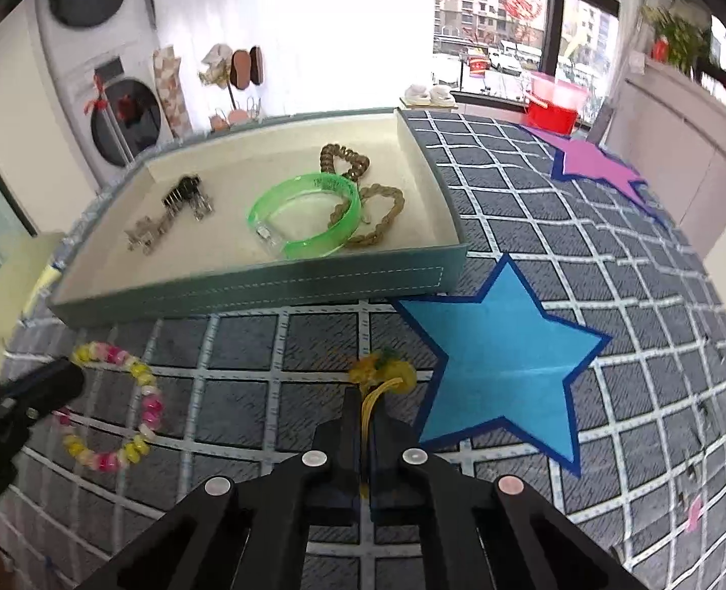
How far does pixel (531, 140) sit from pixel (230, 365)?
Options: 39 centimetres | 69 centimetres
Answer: 39 centimetres
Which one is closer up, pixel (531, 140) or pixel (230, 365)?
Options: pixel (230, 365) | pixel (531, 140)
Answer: pixel (230, 365)
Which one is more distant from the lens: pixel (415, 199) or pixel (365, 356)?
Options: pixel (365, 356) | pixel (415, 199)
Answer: pixel (415, 199)
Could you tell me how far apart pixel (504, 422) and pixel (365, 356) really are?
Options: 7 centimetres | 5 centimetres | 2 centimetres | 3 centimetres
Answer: 7 centimetres
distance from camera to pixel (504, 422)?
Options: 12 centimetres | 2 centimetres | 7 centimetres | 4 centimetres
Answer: 12 centimetres
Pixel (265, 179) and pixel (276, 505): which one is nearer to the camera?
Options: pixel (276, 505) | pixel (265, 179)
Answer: pixel (276, 505)
